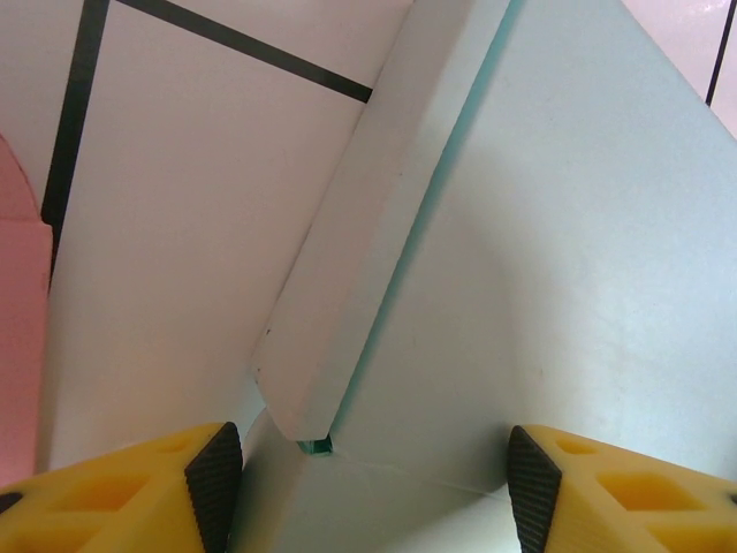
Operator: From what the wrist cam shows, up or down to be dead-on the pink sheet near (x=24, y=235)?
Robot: up
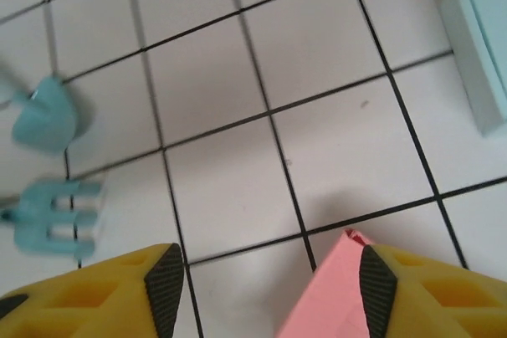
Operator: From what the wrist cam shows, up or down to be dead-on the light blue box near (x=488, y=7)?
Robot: up
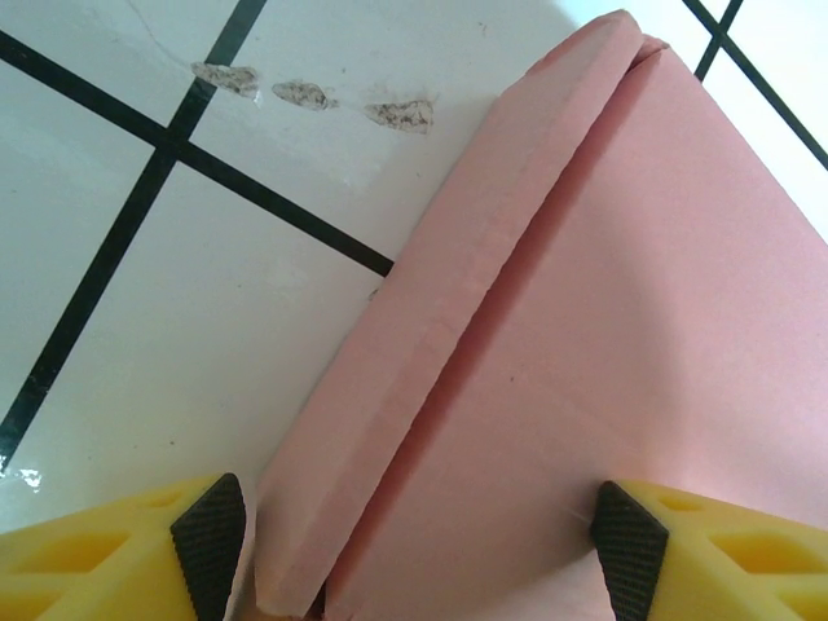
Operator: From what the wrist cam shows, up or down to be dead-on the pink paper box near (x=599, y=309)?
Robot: up
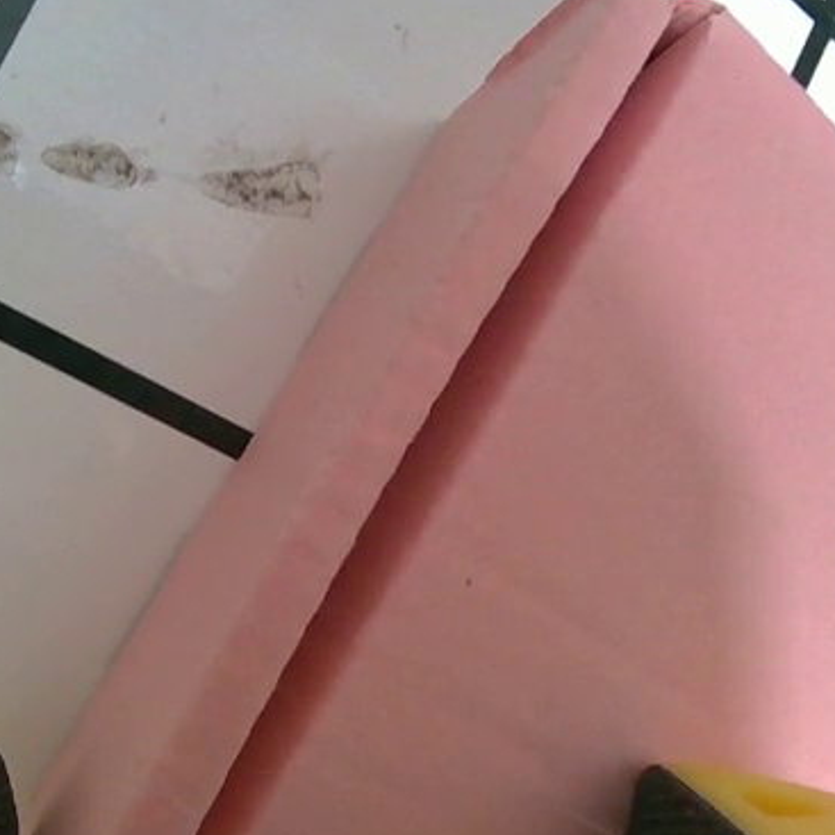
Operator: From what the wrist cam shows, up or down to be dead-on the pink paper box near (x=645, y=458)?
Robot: up
